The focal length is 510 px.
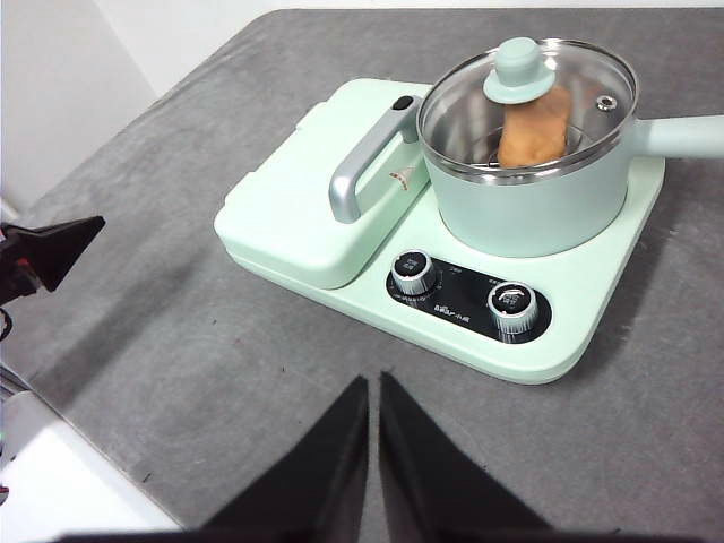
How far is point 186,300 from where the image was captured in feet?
1.838

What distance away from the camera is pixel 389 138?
44.5cm

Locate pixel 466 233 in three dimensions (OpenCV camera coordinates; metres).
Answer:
(0.078, -0.030, 0.415)

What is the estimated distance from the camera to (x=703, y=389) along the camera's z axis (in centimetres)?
35.5

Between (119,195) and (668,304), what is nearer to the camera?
(668,304)

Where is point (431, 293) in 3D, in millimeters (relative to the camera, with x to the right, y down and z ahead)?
(48, 19, 404)

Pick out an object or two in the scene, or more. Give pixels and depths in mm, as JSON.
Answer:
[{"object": "potato", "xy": [534, 127], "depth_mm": 372}, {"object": "grey table", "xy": [227, 375], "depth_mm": 480}]

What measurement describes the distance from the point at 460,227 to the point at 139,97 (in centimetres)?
141.1

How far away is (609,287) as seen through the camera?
364mm

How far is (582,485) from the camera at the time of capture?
339 mm

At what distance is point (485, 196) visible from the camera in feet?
1.202

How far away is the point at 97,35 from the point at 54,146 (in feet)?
1.046

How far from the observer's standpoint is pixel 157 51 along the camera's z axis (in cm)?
137.9

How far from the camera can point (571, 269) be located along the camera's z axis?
0.382 metres

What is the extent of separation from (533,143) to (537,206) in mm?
51

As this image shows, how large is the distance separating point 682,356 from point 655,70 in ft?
1.200

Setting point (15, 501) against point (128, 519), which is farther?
point (15, 501)

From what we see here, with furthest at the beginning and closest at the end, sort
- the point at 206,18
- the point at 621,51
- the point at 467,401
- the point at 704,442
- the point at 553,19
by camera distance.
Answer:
the point at 206,18, the point at 553,19, the point at 621,51, the point at 467,401, the point at 704,442
